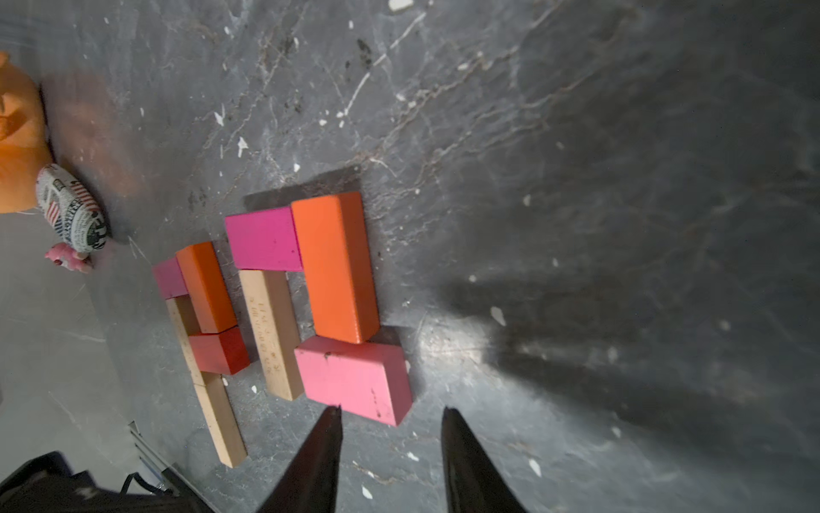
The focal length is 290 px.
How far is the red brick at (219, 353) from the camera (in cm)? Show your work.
Actual size ≈ 3.0 cm
Opposite edges: (216, 334), (224, 374)
Size in the image = sqrt((224 - 216)^2 + (374 - 334)^2) = 41 px
Distance from the camera = focal length * actual size / size in the image = 290 * 3.0 / 41 = 21.2 cm
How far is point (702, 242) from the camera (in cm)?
7.3
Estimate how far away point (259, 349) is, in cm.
17.7
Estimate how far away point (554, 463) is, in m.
0.107
